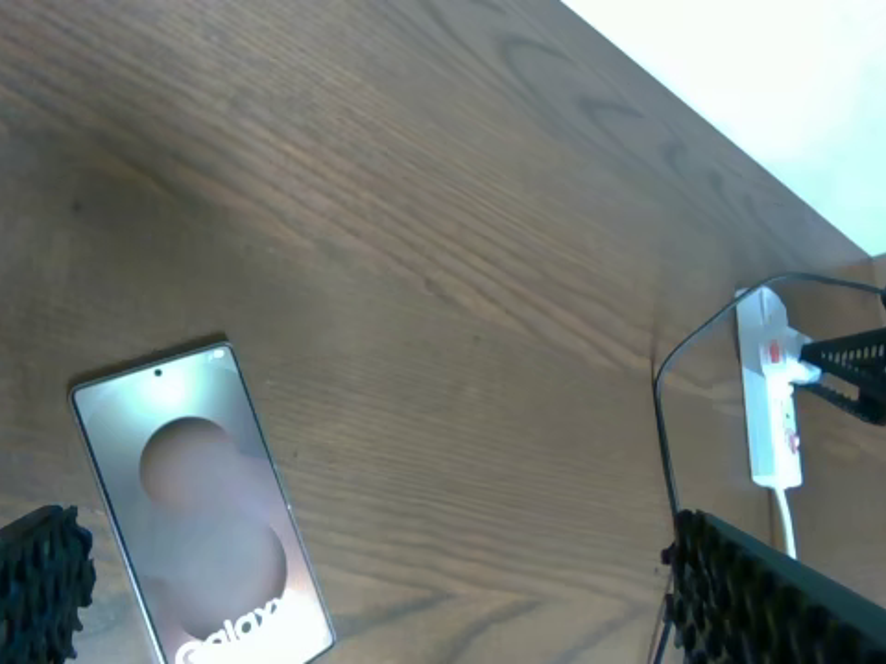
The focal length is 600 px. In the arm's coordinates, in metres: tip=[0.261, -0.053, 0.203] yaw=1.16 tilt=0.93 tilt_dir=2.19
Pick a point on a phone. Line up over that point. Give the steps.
Phone: pixel (200, 513)
Going straight down, the gripper lands at: (111, 525)
Error right in the image: about 0.038 m
Error up in the image: about 0.006 m
Image right, in the arm's axes = (cos(yaw), sin(yaw)) = (cos(1.16), sin(1.16)) = (0.399, 0.917)
Image up, in the arm's axes = (-sin(yaw), cos(yaw)) = (-0.917, 0.399)
Move = error right * image right + error up * image up = 0.038 * (0.399, 0.917) + 0.006 * (-0.917, 0.399) = (0.010, 0.037) m
Goal = tip + move = (0.261, -0.053) + (0.010, 0.037) = (0.271, -0.016) m
Distance to move = sqrt(0.010^2 + 0.037^2) = 0.038 m
Already lined up (within 0.02 m)? 0.038 >= 0.02, so no
